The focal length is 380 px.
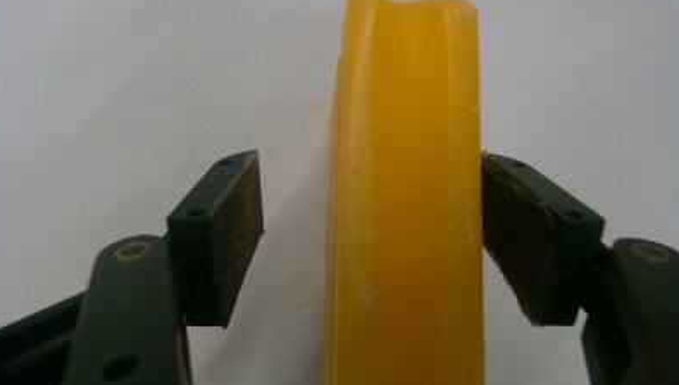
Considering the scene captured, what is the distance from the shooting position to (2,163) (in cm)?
13.7

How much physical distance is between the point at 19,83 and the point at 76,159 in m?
0.04

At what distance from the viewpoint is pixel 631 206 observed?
0.15m

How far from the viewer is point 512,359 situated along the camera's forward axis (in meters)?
0.14

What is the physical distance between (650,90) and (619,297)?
0.14 metres

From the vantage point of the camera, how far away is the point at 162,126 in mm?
142

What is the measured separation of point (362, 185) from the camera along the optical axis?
0.08 m

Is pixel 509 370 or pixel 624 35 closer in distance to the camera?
pixel 509 370

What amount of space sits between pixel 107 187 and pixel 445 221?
0.407 feet

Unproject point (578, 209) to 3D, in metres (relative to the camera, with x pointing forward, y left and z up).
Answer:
(0.075, -0.048, -0.004)

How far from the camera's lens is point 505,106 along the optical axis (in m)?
0.15

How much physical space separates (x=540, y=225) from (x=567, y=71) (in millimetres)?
111

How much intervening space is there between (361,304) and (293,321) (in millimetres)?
74

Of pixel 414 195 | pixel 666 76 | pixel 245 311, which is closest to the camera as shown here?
pixel 414 195

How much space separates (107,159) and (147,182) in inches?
0.67

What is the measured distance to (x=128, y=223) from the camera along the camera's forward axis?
0.449 ft

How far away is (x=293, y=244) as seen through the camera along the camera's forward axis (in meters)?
0.14

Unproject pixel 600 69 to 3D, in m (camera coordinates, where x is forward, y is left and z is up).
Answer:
(0.155, -0.111, 0.052)

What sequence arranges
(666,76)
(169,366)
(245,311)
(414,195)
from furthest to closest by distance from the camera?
(666,76) > (245,311) > (414,195) > (169,366)

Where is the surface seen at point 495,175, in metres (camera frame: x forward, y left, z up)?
(0.094, -0.040, 0.004)

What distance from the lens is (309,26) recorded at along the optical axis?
0.492 feet

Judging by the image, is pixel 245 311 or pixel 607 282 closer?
pixel 607 282
